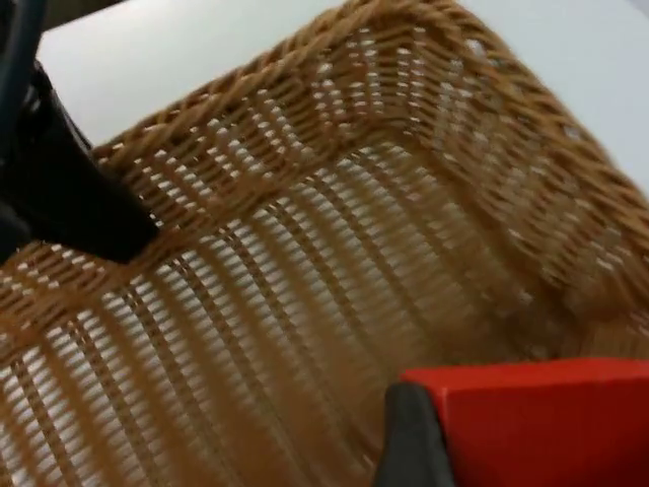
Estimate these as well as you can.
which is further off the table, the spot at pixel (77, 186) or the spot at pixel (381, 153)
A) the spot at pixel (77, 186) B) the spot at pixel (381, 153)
A) the spot at pixel (77, 186)

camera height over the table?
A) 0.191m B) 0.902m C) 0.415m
C) 0.415m

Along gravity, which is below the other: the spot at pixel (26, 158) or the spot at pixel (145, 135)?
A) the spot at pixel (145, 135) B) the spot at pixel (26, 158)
A) the spot at pixel (145, 135)

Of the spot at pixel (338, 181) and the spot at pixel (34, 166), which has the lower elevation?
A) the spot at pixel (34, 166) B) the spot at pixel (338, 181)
B) the spot at pixel (338, 181)

